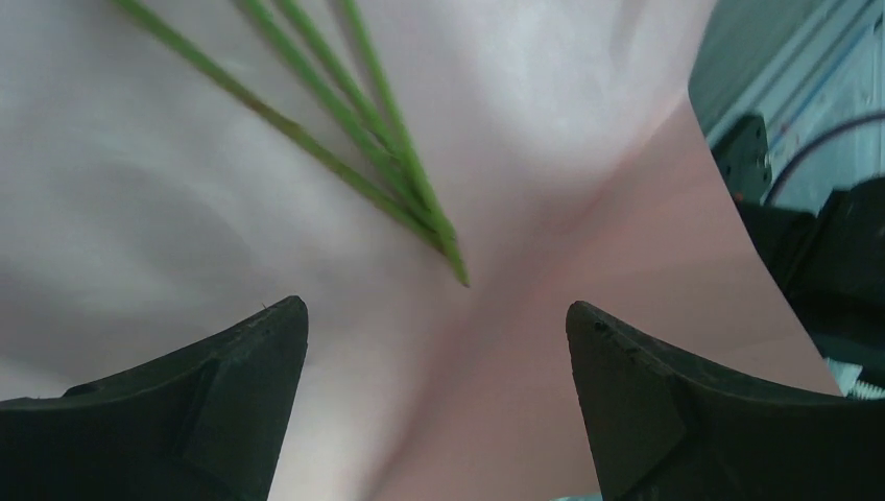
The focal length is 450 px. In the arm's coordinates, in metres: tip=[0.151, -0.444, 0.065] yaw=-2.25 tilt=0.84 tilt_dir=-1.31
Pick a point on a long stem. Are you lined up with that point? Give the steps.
Long stem: pixel (413, 169)
Where the gripper would land if lowered vertically: (373, 274)
Offset right in the image ~ 0.017 m
Offset up in the image ~ 0.043 m
Image right, in the arm's axes = (cos(yaw), sin(yaw)) = (cos(-2.25), sin(-2.25)) = (-0.628, -0.778)
Image up, in the arm's axes = (-sin(yaw), cos(yaw)) = (0.778, -0.628)
Move = offset right * image right + offset up * image up = 0.017 * (-0.628, -0.778) + 0.043 * (0.778, -0.628) = (0.023, -0.040) m
New position = tip + move = (0.151, -0.444) + (0.023, -0.040) = (0.174, -0.484) m
Length of the move = sqrt(0.023**2 + (-0.040)**2) = 0.046 m
Lined up (within 0.02 m)? 0.046 >= 0.02, so no
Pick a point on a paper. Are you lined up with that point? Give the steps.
Paper: pixel (176, 221)
Where the gripper would land if lowered vertically: (373, 274)
Offset right in the image ~ -0.068 m
Offset up in the image ~ 0.029 m
Image right, in the arm's axes = (cos(yaw), sin(yaw)) = (cos(-2.25), sin(-2.25)) = (-0.628, -0.778)
Image up, in the arm's axes = (-sin(yaw), cos(yaw)) = (0.778, -0.628)
Move = offset right * image right + offset up * image up = -0.068 * (-0.628, -0.778) + 0.029 * (0.778, -0.628) = (0.065, 0.035) m
New position = tip + move = (0.151, -0.444) + (0.065, 0.035) = (0.216, -0.409) m
Length of the move = sqrt(0.065**2 + 0.035**2) = 0.074 m
Lined up (within 0.02 m)? 0.074 >= 0.02, so no
